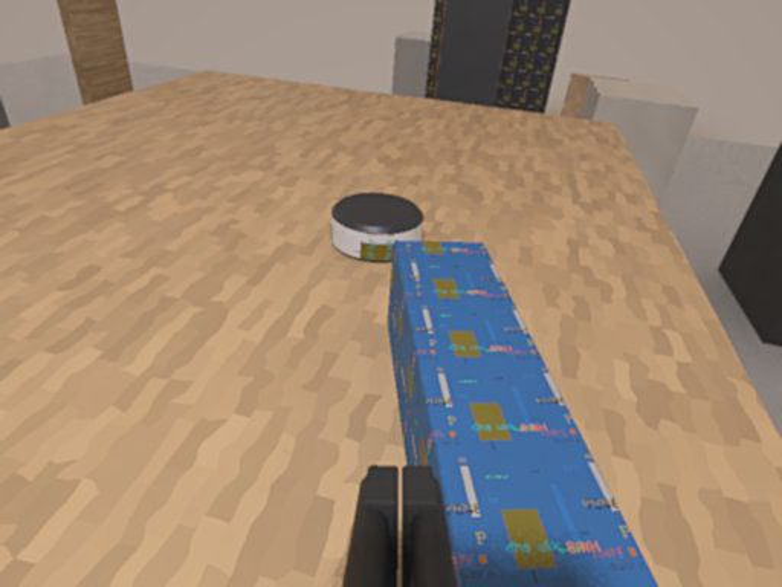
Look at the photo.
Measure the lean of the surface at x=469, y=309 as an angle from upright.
90°
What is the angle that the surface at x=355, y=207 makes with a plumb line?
90°
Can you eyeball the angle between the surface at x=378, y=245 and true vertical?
0°
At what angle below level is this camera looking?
33°
